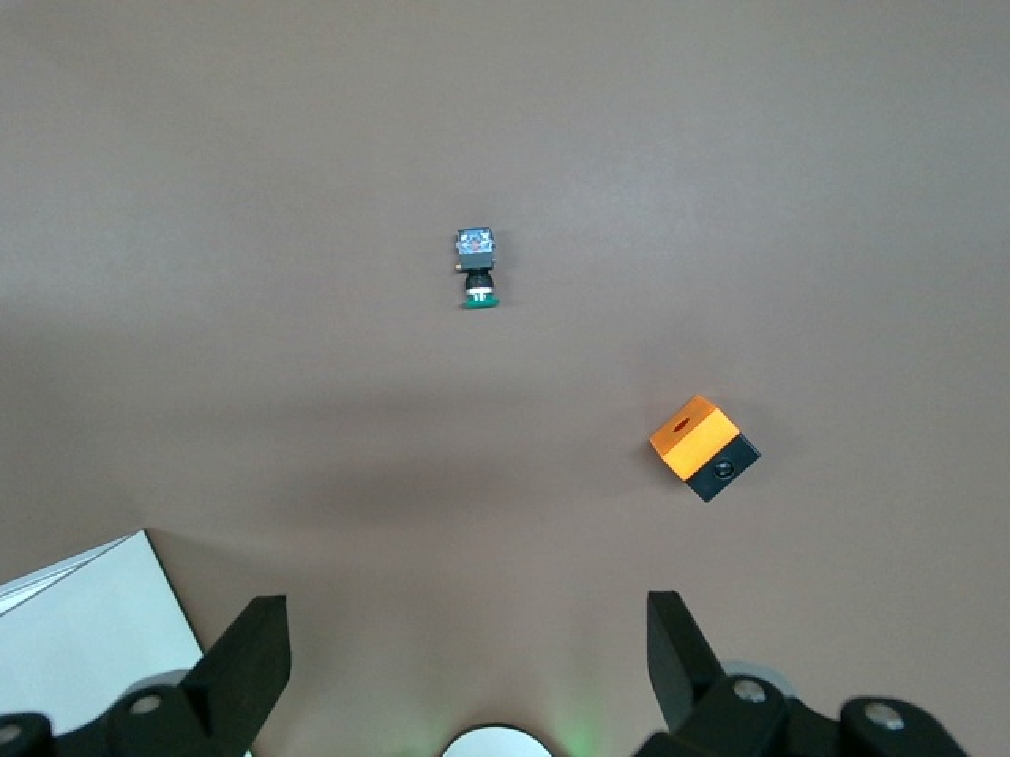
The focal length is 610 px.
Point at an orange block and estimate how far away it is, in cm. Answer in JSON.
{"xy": [692, 437], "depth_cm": 58.6}
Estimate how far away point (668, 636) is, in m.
0.13
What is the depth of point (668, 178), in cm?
62.1
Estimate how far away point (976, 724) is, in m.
0.70
